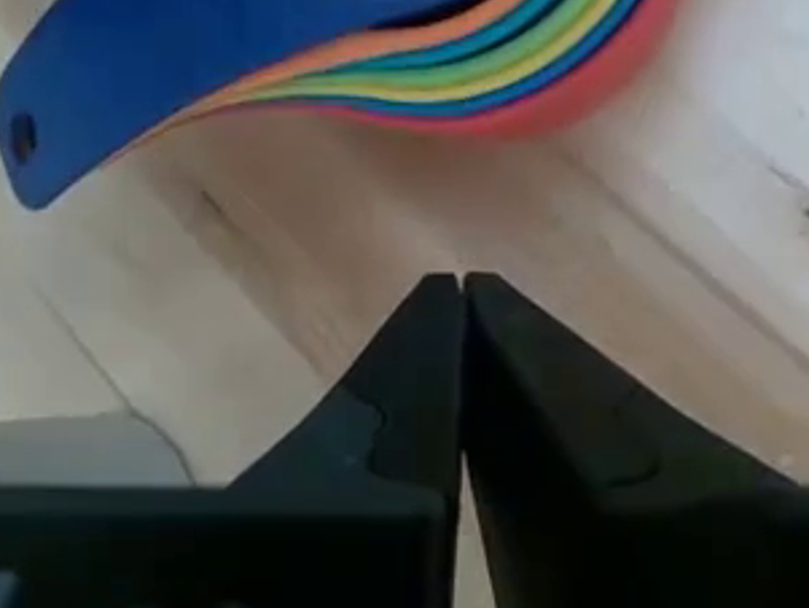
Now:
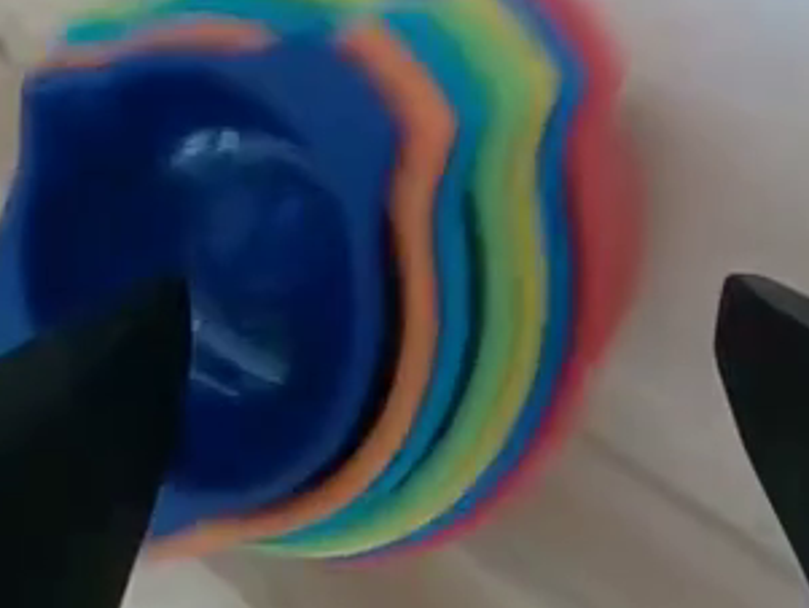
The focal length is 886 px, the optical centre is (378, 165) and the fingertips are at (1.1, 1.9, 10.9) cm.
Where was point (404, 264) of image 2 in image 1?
out of view
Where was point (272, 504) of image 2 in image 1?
[419, 18]
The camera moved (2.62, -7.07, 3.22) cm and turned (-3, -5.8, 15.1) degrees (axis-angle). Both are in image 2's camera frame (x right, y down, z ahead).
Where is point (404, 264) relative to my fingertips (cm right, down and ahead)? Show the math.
Same point in image 1: out of view, so can't triangulate
Depth ≈ 10.0 cm
Right of the camera = (x - centre x) · depth / focal length = (404 - 378) · 10.0 / 886 = 0.3 cm
Down from the camera = (y - centre y) · depth / focal length = (264 - 165) · 10.0 / 886 = 1.1 cm
Offset = (right, down, depth) - fingertips = (0.3, 1.1, 10.0) - (1.1, 1.9, 10.9) = (-0.8, -0.8, -0.9) cm
Would closing now pinch that exact spot? maybe
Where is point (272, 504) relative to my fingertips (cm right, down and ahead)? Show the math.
Same point in image 1: (419, 18)
Lens distortion: small
Corrected for the turn = (419, 18) rotated by (3, 5.8, -15.1) degrees = (463, -49)
Disparity in y = -49 - 504 = -553 px
Pixels from centre = -49 - 165 = -214 px
Depth = (focal length · move down - pixels from centre · move ahead) / disparity = (886 · (-7.07) - (-214) · 3.22) / (-553) = (-6264.02 - (-689.08)) / (-553) = -5574.94 / (-553) = 10.1 cm
Right of the camera = (x - centre x) · depth / focal length = (272 - 378) · 10.1 / 886 = -1.2 cm
Down from the camera = (y - centre y) · depth / focal length = (504 - 165) · 10.1 / 886 = 3.9 cm
Offset = (right, down, depth) - fingertips = (-1.2, 3.9, 10.1) - (1.1, 1.9, 10.9) = (-2.3, 2.0, -0.8) cm
Would closing now pinch that exact spot? maybe
